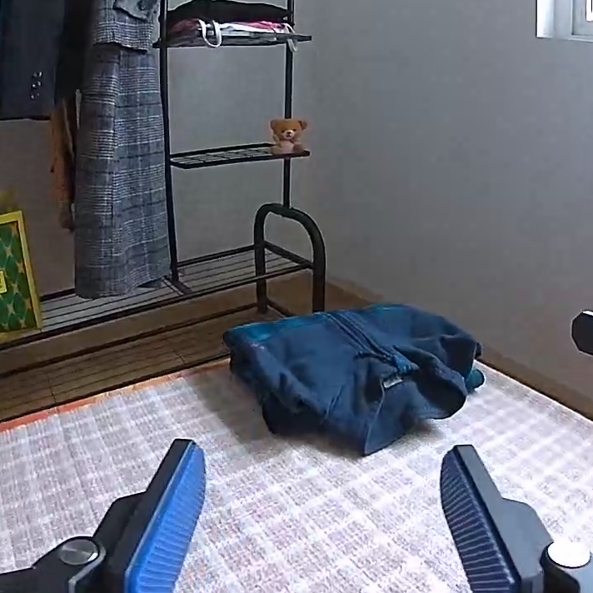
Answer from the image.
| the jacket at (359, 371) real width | 28.1 cm |
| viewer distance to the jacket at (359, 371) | 60.6 cm |
